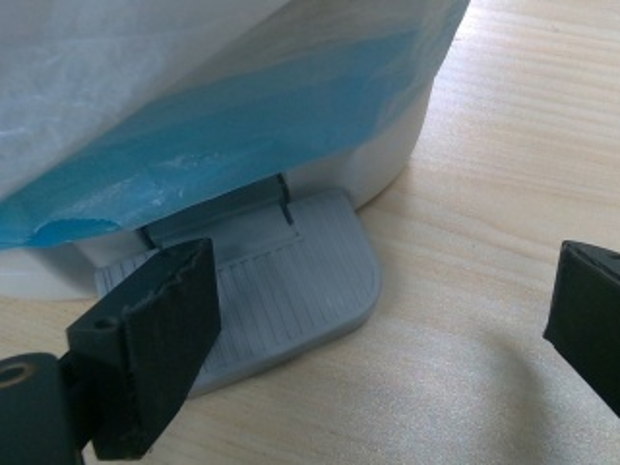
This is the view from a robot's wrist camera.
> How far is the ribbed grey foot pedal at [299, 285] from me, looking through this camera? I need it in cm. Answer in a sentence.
The depth is 11.3 cm.
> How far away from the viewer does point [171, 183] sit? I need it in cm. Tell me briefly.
About 9.4 cm from the camera.
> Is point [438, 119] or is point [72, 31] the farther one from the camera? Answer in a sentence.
Point [438, 119], it's more distant.
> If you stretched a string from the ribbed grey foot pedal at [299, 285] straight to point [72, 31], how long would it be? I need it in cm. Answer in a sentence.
I get 7.4 cm.
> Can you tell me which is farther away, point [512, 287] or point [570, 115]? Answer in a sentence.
Point [570, 115] is deeper.
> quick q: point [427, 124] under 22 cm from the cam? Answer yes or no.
Yes.
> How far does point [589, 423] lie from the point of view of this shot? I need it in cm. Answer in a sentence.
It's 9.8 cm away.
